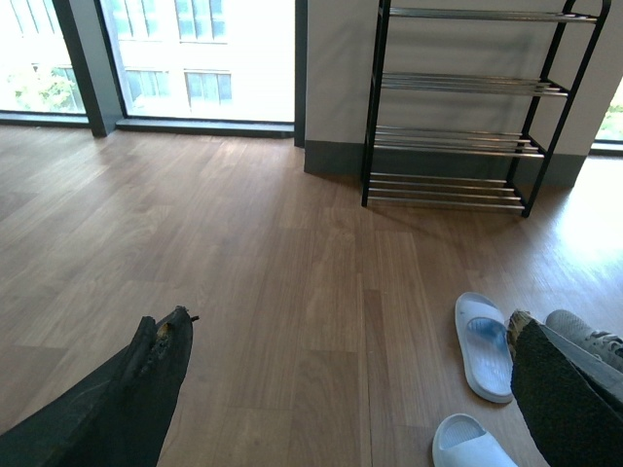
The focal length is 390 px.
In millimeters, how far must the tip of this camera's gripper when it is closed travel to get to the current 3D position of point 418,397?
602

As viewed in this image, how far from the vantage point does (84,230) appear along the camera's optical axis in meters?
1.038

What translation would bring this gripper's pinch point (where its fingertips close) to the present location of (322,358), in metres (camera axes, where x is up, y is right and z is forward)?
(-0.190, 0.013, 0.586)

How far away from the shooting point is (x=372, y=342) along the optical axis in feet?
2.353

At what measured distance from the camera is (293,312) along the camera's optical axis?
0.775 meters

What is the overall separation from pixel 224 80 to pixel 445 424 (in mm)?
1655

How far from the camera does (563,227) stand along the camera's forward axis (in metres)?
1.056

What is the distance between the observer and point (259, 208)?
1.142 metres

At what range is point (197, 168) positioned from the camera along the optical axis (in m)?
1.404

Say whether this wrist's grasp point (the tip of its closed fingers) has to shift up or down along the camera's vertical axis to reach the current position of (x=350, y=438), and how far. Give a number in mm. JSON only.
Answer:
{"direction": "down", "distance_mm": 274}

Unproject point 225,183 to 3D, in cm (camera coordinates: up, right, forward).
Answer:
(18.6, -28.4, 129.7)

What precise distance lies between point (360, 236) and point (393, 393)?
45.6 centimetres

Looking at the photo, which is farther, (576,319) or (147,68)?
(147,68)

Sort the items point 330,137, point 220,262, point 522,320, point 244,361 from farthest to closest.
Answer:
1. point 330,137
2. point 220,262
3. point 244,361
4. point 522,320

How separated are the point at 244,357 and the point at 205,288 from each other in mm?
206

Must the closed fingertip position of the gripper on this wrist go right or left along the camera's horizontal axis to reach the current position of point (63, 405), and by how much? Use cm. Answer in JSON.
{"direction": "left", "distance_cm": 5.1}

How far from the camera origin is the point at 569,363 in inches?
3.00

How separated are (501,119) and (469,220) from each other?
1.170ft

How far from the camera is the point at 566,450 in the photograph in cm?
7.8

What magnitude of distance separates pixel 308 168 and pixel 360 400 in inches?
34.37

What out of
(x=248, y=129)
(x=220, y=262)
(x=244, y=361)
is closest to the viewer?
(x=244, y=361)

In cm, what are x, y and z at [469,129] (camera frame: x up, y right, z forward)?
(34.1, 49.6, 120.5)

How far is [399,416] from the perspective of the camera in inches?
23.63

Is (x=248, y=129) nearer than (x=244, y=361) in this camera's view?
No

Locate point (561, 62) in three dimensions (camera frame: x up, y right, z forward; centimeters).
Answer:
(48.9, 69.6, 106.7)

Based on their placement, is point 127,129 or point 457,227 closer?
point 457,227

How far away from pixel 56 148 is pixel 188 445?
152.5 centimetres
